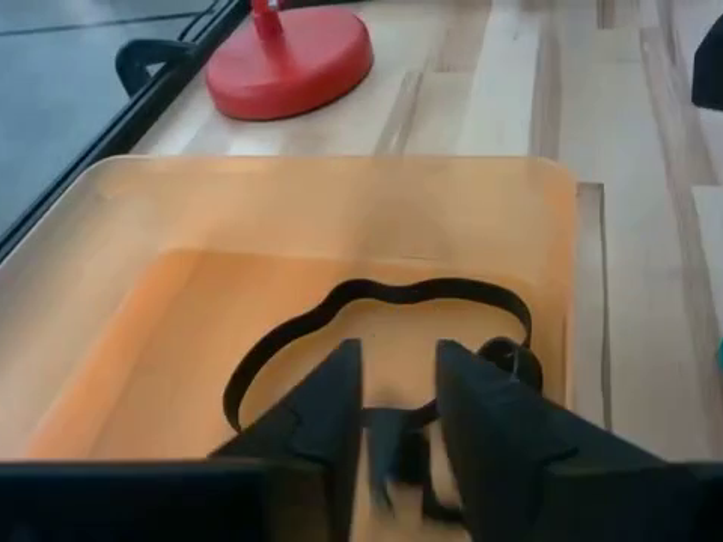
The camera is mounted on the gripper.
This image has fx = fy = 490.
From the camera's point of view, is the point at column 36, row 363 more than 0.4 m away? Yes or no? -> No
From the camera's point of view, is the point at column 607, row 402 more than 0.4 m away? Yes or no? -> No
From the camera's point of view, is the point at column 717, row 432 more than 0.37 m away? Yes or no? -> No
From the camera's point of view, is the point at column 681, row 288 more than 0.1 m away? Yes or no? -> Yes
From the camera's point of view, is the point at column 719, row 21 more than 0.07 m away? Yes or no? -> Yes
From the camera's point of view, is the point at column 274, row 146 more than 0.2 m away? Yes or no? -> Yes
